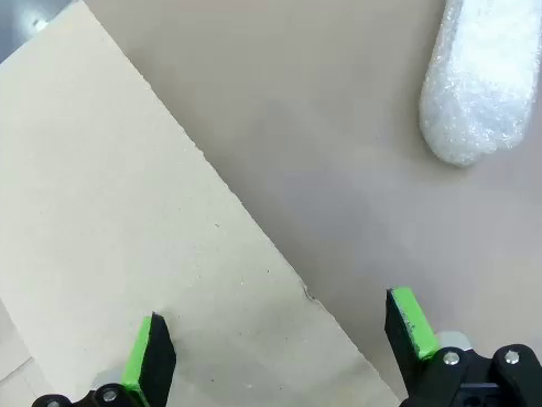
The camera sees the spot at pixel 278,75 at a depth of 10 inches.
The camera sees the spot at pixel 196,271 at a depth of 5 inches.
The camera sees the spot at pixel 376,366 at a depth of 9 inches.
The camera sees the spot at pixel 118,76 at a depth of 6 inches.
